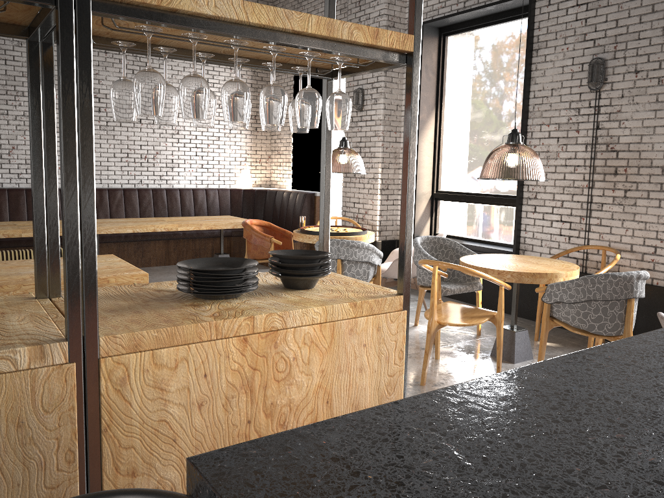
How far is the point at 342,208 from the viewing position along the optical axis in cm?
818

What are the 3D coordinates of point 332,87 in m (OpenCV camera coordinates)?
(0.00, -0.69, 2.65)

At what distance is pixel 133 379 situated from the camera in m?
1.69

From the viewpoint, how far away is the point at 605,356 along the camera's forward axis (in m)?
1.44

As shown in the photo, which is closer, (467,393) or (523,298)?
(467,393)

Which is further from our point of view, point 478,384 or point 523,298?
point 523,298

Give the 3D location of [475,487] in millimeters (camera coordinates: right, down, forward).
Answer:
(207, 361, 827)

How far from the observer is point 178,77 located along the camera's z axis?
31.0ft

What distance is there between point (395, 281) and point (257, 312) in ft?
15.2

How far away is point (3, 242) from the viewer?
24.3 ft

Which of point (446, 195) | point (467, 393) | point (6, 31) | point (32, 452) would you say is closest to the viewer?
point (467, 393)

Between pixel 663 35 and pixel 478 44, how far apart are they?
235 cm

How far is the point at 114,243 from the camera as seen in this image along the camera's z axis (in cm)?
820

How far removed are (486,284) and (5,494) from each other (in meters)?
5.61

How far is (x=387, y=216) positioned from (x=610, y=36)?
11.1ft

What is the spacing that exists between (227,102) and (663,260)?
443 cm

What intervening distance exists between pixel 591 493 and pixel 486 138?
6360 mm

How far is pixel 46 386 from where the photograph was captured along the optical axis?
1.55m

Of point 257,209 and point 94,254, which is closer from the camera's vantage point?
point 94,254

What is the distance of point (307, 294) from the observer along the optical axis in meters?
2.24

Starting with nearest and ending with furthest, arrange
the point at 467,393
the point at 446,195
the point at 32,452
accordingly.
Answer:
1. the point at 467,393
2. the point at 32,452
3. the point at 446,195

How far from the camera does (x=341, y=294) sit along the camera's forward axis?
89.1 inches

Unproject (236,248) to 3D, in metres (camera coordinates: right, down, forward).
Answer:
(-1.54, 0.18, 9.28)
